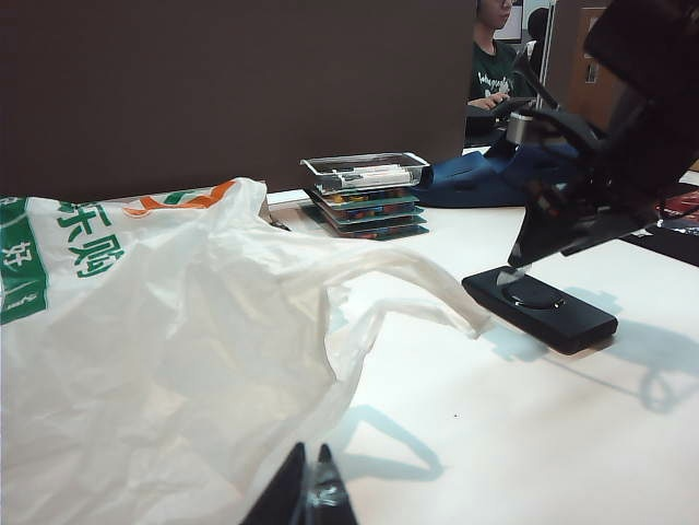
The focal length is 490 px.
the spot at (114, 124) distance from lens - 666 mm
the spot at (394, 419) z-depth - 357 mm
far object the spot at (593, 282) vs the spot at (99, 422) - the spot at (593, 282)
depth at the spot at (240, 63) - 712 mm
